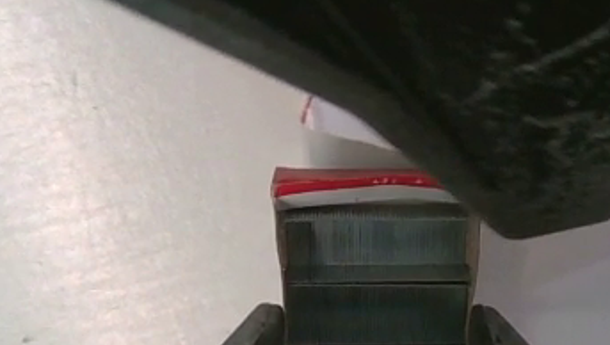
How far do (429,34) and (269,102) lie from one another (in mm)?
102

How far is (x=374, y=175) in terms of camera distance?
0.437ft

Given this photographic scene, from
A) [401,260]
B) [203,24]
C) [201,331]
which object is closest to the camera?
[203,24]

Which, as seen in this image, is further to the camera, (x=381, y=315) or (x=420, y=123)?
(x=381, y=315)

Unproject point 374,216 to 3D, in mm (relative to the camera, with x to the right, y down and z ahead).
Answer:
(12, 8, 134)

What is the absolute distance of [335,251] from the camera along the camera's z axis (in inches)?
5.37

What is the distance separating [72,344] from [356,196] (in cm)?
7.5

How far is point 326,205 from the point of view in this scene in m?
0.13

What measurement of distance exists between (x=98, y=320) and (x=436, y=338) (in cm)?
7.2

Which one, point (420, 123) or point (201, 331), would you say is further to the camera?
point (201, 331)

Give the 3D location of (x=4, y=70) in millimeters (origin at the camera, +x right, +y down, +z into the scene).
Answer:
(-56, -19, 153)

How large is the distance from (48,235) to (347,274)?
0.06m

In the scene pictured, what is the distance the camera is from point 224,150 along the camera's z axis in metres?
0.15

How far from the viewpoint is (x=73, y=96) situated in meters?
0.15

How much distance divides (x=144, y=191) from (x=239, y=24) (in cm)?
11.6

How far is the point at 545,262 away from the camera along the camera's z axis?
0.15m

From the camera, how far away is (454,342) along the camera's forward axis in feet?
0.47

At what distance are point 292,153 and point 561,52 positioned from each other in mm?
105

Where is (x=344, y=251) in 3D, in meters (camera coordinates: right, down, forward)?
(0.007, 0.014, 0.136)

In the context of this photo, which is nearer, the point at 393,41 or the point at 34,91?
the point at 393,41

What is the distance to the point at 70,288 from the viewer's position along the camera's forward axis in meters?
0.16

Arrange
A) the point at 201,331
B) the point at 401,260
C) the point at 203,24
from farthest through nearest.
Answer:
the point at 201,331 > the point at 401,260 > the point at 203,24

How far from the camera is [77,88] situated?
0.15 metres
